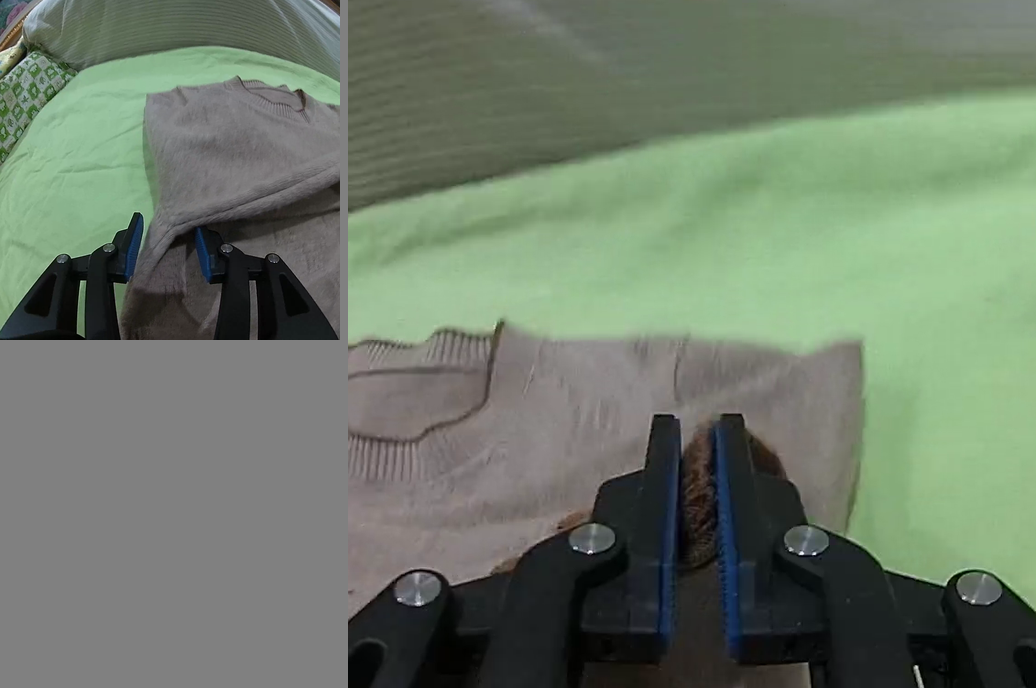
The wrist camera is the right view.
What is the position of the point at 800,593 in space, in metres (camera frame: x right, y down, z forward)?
(0.015, 0.036, 0.075)

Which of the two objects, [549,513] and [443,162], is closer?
[549,513]

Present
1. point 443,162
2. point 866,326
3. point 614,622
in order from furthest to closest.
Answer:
point 443,162
point 866,326
point 614,622

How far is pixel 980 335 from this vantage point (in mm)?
230

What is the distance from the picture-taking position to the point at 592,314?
30.3 cm

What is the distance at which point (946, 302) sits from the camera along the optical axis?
9.76 inches

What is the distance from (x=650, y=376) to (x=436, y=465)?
11.7 centimetres

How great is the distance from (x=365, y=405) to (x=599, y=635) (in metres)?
0.28

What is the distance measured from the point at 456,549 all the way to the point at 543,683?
0.18 metres

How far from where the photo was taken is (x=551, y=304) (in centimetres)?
31.5

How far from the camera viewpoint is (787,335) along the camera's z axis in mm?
264

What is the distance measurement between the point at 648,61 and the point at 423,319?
21.6cm

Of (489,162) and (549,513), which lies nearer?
(549,513)

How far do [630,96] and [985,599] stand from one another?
0.34m

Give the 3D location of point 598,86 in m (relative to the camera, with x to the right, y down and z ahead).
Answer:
(-0.060, -0.162, 0.325)

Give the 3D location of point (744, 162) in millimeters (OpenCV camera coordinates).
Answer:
(32, -111, 331)

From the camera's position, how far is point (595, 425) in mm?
226

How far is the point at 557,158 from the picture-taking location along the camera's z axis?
363 millimetres

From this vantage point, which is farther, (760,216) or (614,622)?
(760,216)

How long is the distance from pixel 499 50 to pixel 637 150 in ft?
0.37

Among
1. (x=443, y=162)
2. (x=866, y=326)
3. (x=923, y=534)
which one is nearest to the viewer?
(x=923, y=534)

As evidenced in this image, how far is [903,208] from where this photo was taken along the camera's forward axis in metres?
0.29

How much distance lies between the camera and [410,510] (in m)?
0.23
